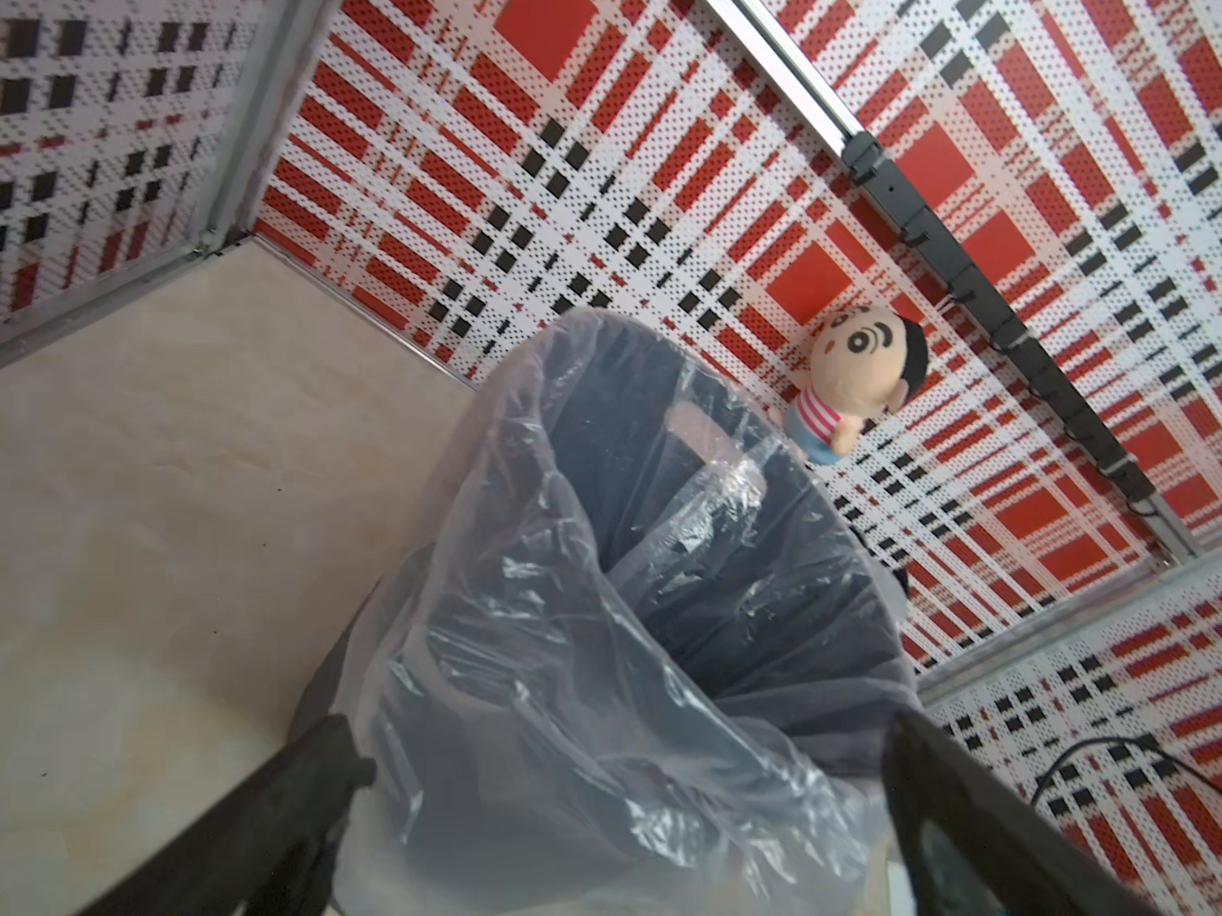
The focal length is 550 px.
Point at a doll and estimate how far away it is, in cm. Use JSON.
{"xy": [869, 350], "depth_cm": 54.5}
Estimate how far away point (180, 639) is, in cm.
32.2
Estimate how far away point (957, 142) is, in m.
0.525
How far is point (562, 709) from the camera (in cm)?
15.3
